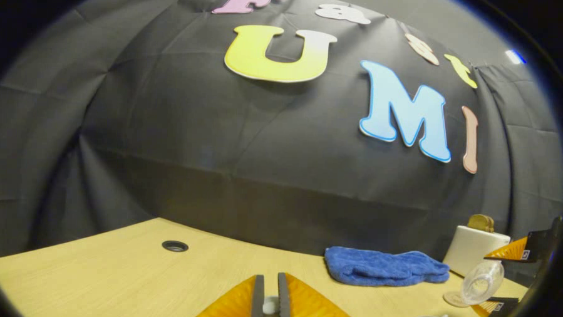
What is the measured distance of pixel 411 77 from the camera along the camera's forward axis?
56.0cm

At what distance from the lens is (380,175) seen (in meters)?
0.502

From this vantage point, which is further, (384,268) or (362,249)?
(362,249)

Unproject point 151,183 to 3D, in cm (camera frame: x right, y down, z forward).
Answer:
(-37.1, 6.7, 48.0)

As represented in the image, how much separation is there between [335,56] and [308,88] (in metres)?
0.188

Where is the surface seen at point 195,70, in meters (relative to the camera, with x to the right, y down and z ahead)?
(-0.251, -0.319, 0.521)

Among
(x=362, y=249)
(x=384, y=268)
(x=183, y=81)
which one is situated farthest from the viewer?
(x=183, y=81)

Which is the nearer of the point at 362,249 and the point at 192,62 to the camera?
the point at 362,249

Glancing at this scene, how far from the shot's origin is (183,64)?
1.718 ft

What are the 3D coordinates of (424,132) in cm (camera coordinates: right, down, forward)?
(46.1, -11.7, 52.2)

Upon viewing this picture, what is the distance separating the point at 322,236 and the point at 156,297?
0.425 meters

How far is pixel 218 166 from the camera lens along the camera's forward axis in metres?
0.491

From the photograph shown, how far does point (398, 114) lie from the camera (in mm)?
528

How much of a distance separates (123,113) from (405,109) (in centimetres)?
90.4

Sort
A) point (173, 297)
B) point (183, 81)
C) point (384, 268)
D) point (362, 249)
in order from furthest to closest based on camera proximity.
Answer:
point (183, 81)
point (362, 249)
point (384, 268)
point (173, 297)

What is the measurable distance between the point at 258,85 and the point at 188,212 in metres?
0.443

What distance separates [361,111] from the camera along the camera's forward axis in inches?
20.69

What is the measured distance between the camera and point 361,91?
536 mm

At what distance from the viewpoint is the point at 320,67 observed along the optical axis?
533 millimetres

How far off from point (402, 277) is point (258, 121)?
560mm

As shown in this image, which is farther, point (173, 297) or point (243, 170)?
point (243, 170)

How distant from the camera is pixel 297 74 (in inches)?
20.62

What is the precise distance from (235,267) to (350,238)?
0.325m
